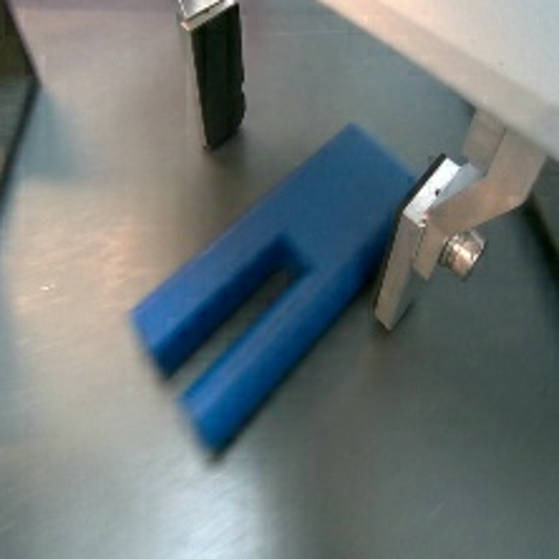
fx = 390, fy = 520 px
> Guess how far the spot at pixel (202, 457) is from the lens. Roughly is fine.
~11 cm.
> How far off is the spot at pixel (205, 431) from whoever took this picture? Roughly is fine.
~10 cm.
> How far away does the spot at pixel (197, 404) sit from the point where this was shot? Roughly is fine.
~10 cm.
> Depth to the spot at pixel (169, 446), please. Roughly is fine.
~11 cm.
